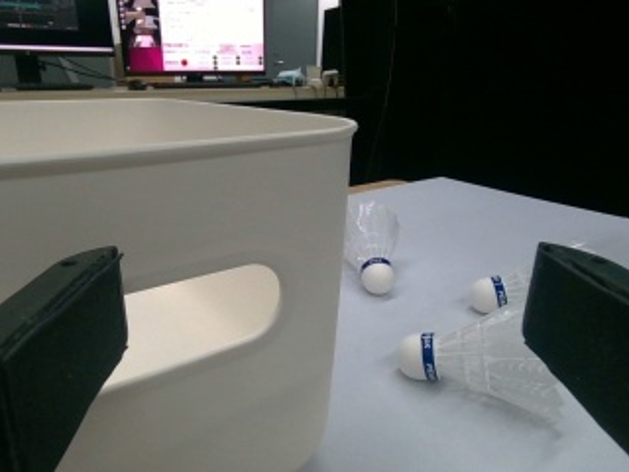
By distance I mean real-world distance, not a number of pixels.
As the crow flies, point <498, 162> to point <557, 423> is 121.7 cm.
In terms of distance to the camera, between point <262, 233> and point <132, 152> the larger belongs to point <262, 233>.
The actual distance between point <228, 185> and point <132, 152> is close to 2.7 cm.
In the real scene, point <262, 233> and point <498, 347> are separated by 16.3 cm, point to point.
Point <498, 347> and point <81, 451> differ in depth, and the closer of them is point <81, 451>.
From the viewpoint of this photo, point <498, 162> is 132.0 cm away.
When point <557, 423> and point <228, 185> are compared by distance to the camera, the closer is point <228, 185>.
